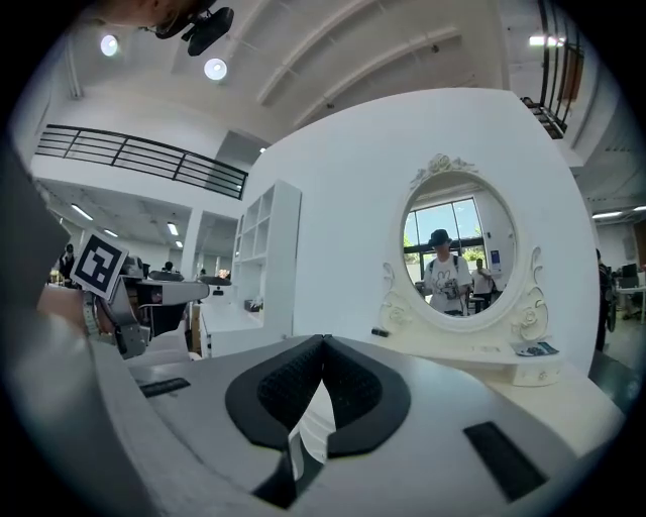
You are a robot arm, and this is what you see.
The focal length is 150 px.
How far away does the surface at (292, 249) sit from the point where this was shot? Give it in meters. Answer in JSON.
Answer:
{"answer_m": 1.194}
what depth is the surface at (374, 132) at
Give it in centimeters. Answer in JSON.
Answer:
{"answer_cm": 84.2}
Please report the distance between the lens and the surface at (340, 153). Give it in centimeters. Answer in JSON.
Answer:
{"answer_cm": 104.4}
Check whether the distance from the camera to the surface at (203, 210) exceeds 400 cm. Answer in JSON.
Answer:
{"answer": false}
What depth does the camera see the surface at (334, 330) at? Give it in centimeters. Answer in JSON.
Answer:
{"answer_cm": 83.9}
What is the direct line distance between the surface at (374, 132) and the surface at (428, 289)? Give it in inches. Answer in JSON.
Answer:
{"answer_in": 40.6}
